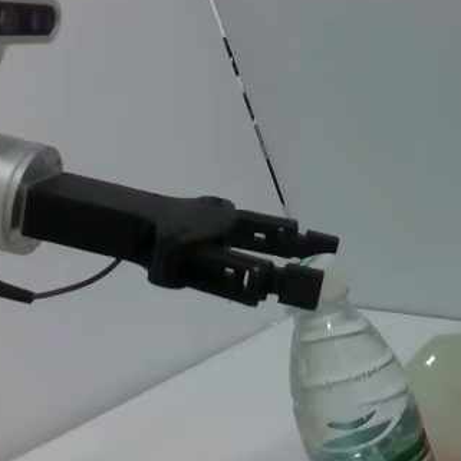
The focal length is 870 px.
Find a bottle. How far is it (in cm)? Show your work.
Location: (356, 412)
Edges: (297, 422), (406, 386)
Apparent size = sqrt((406 - 297)^2 + (422 - 386)^2) = 115 px
True size ≈ 5.7 cm
Distance from the camera = focal length * true size / apparent size = 870 * 5.7 / 115 = 43.1 cm
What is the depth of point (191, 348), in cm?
95.8
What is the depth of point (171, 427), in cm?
79.2
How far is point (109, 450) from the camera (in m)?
0.789
